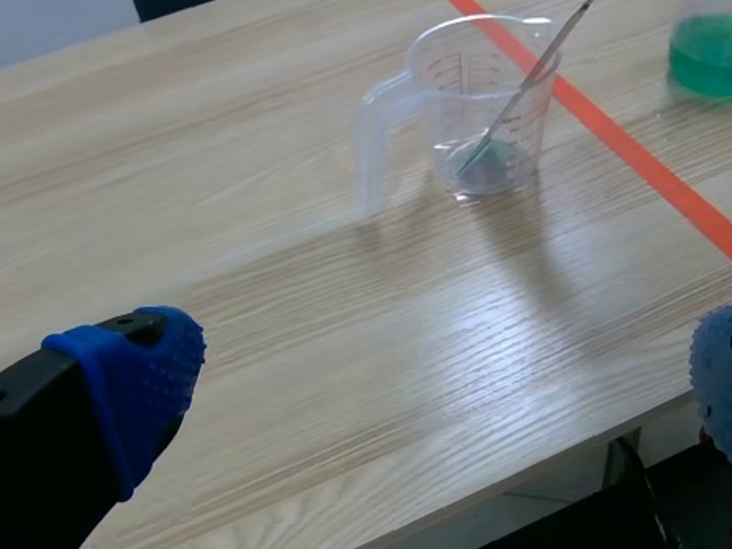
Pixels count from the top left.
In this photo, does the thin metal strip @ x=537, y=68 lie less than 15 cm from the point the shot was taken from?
no
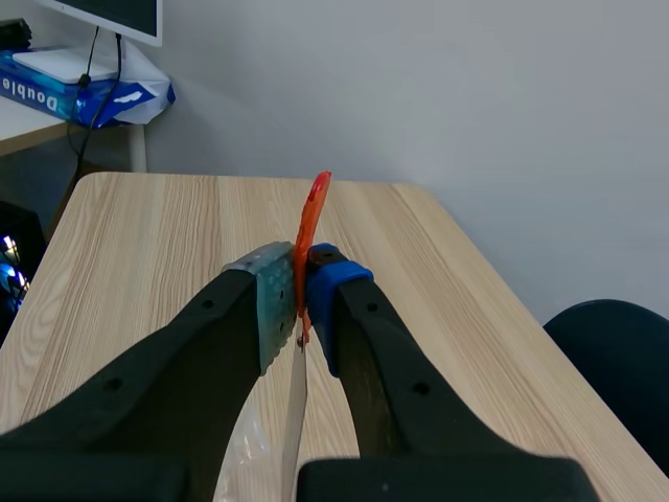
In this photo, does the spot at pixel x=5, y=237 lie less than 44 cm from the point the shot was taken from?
no
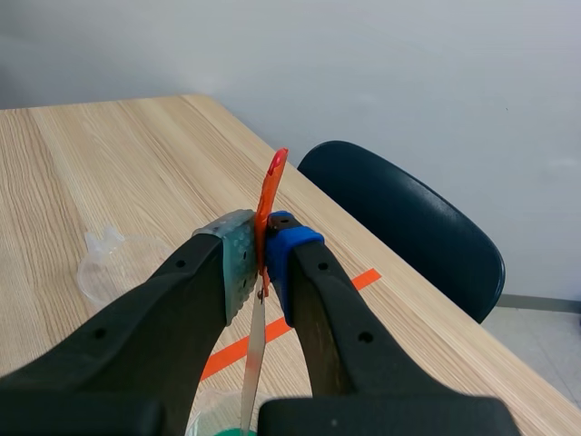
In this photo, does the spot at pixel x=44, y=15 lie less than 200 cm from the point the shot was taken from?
yes
